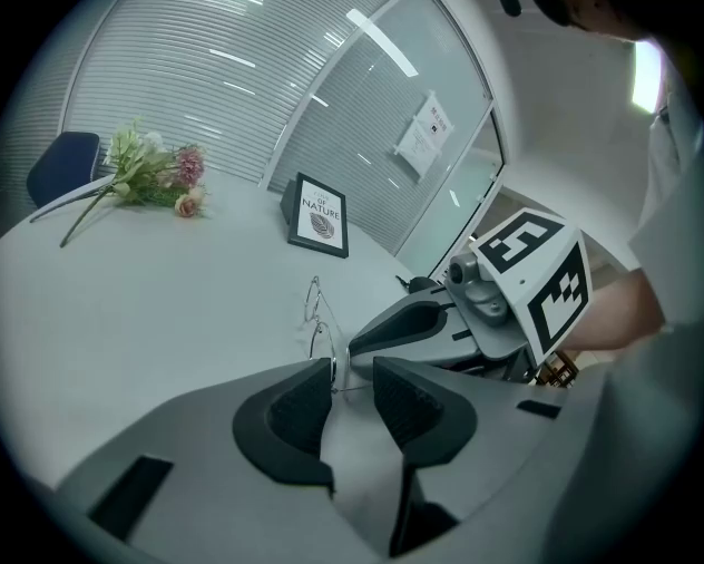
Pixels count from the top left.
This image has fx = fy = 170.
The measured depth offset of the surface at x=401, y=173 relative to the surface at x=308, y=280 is 67 cm.
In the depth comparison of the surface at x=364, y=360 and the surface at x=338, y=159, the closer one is the surface at x=364, y=360.
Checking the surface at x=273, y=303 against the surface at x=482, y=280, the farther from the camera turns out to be the surface at x=273, y=303.
